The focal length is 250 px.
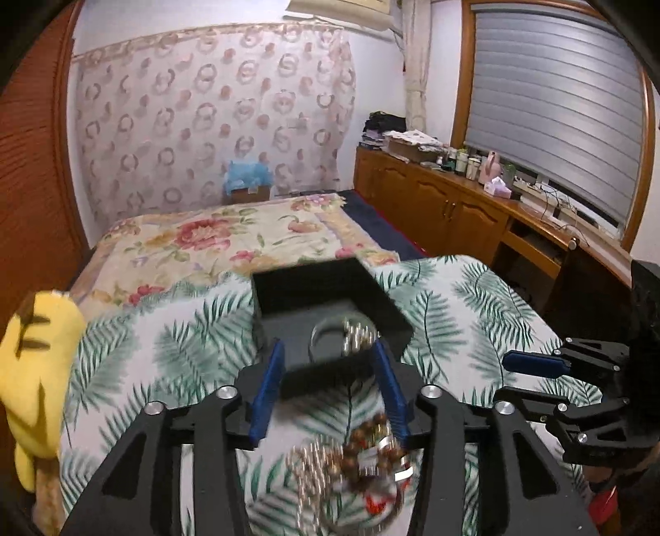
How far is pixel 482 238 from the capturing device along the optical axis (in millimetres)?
1198

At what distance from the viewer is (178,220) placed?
3.597 feet

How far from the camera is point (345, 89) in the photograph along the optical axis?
1674 millimetres

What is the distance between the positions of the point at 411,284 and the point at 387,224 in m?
0.908

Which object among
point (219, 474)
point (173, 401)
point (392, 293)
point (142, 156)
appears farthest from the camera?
point (142, 156)

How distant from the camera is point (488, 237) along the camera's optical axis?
45.64 inches

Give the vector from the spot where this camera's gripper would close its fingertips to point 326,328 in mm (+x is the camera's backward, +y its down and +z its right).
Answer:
(-145, 17, -3)

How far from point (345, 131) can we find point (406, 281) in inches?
79.51

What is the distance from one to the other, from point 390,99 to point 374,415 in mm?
2480

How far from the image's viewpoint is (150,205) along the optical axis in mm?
1583

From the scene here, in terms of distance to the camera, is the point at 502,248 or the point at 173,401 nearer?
the point at 173,401

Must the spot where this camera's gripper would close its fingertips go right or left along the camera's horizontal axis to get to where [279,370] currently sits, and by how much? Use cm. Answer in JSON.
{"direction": "left", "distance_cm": 2.2}

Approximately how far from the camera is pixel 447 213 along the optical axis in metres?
1.383

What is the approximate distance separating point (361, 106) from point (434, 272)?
209.7 cm

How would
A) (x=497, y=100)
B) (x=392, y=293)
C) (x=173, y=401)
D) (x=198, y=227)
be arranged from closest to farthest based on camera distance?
1. (x=173, y=401)
2. (x=392, y=293)
3. (x=198, y=227)
4. (x=497, y=100)

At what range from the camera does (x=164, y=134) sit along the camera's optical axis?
4.399 ft

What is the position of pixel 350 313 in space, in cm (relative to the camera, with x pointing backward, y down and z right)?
(-28.0, 3.6, 2.4)

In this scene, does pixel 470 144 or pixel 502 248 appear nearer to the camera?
pixel 502 248

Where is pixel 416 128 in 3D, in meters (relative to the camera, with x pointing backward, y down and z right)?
(-1.748, -1.275, 0.730)

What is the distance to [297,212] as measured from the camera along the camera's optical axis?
1.250 m

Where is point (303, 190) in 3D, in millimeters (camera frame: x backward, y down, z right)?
(-2082, -776, -223)

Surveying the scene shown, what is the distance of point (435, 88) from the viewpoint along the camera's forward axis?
4.955 ft

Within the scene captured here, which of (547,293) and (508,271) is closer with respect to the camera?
(547,293)

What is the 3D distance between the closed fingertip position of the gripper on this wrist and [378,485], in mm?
136

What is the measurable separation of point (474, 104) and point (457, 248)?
1.195m

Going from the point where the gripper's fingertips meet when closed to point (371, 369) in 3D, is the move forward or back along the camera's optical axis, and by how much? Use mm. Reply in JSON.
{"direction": "forward", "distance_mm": 99}

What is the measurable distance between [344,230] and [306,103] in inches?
51.86
